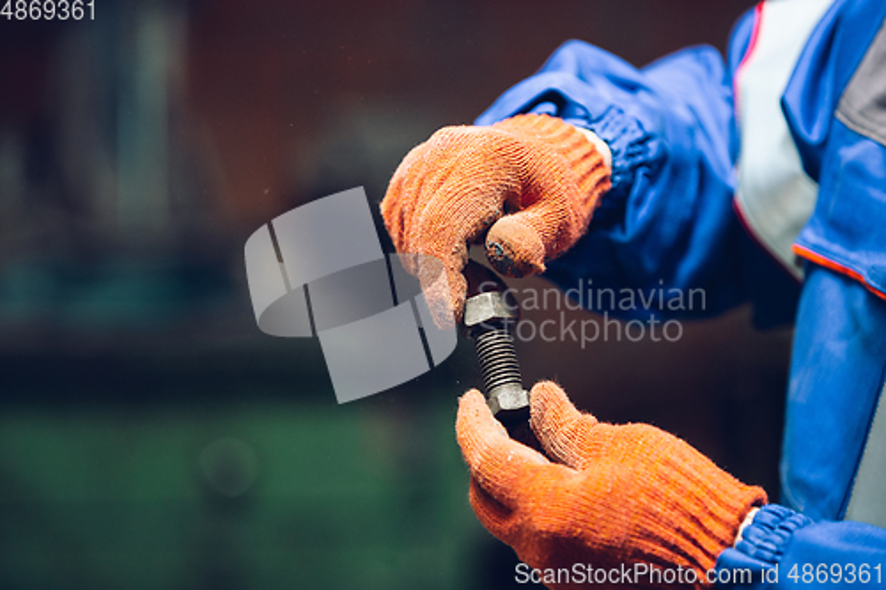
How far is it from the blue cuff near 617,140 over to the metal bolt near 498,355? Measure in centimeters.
Approximately 23.3 cm.
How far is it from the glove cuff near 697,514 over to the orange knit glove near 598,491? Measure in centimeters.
Approximately 6.0 cm.
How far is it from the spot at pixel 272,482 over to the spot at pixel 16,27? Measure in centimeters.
Approximately 42.8 cm.
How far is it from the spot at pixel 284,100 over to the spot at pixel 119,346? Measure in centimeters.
Approximately 24.7 cm.
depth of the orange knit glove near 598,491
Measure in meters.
I'd say 0.591 m.
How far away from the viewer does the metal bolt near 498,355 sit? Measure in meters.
I'd say 0.649 m.
